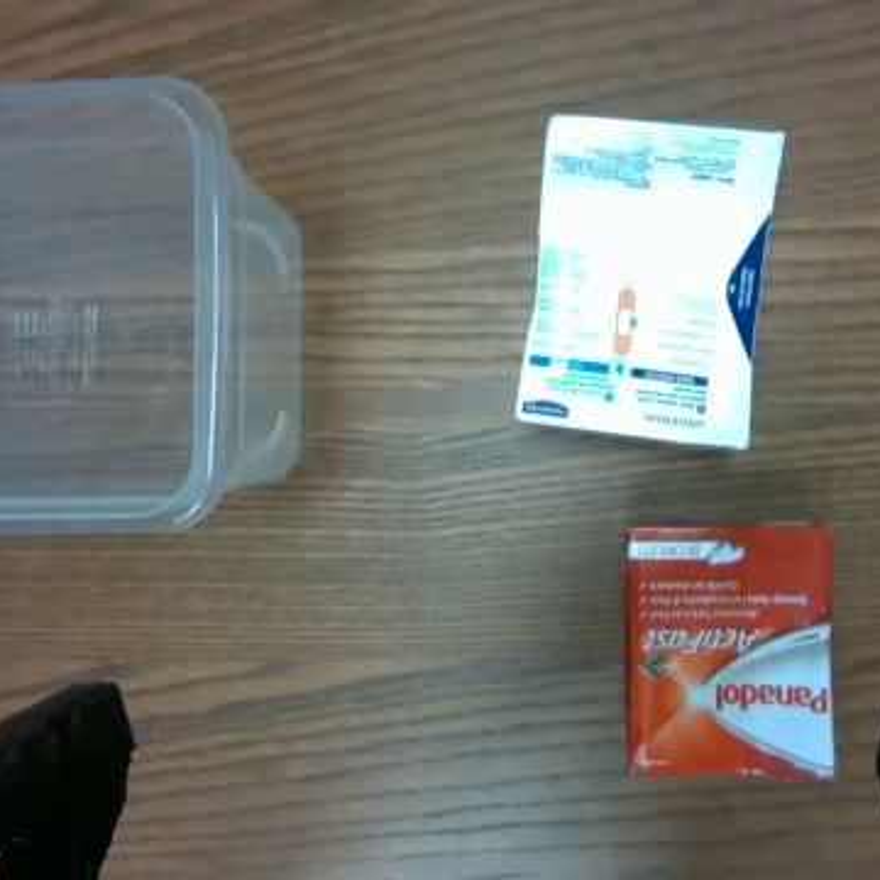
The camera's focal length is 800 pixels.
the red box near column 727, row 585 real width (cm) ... 6.8
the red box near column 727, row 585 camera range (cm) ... 27.5
